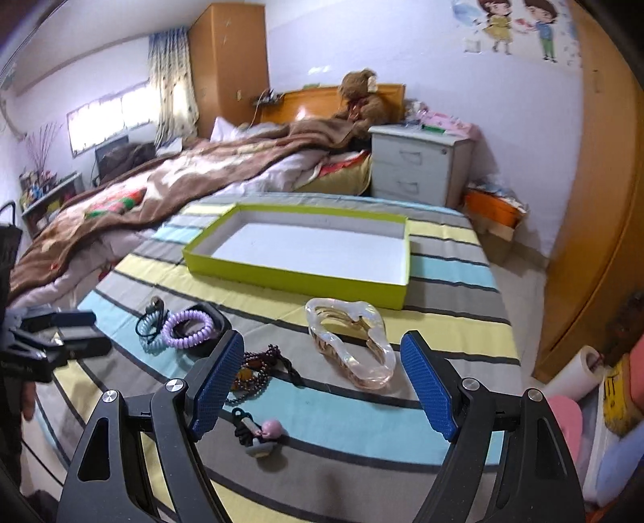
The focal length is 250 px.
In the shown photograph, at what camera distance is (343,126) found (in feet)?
3.777

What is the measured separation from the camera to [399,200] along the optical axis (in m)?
1.078

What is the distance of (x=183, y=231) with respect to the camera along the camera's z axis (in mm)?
406

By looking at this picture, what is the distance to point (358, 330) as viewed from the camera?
213mm

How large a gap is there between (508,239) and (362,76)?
3.587 feet

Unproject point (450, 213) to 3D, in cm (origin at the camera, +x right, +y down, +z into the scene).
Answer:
(24.4, -10.8, 41.2)

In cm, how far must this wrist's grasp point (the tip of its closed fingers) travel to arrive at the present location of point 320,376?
7.7

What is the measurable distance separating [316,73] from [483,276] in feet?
6.550

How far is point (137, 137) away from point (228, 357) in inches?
115.72

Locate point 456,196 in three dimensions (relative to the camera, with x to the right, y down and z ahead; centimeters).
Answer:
(65.1, -35.4, 102.3)

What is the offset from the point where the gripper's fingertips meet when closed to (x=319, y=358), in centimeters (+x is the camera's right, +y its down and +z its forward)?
(-0.1, 3.9, 7.3)

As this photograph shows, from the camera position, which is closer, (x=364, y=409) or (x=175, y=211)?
(x=364, y=409)

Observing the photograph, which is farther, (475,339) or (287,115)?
(287,115)

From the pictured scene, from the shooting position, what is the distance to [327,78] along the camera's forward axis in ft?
4.799

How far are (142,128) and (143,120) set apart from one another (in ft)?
0.395

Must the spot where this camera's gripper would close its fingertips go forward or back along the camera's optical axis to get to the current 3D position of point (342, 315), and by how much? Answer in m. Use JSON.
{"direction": "forward", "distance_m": 0.081}

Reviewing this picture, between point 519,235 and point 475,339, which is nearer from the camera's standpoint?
point 475,339

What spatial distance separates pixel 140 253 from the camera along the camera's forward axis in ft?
1.180

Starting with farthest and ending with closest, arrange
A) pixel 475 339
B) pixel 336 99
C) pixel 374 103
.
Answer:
pixel 336 99
pixel 374 103
pixel 475 339

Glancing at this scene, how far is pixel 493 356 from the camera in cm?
18.1

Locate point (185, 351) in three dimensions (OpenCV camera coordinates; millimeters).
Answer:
(-131, 79, 206)

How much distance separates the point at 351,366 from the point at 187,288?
0.227 m

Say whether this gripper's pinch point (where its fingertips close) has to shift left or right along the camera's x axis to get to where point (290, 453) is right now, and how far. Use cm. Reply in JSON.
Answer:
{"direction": "left", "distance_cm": 2.2}

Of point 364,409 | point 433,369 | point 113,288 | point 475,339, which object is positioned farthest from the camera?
point 113,288

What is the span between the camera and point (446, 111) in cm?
104.0

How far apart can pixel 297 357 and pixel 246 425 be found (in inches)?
3.08

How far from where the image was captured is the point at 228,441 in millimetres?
141
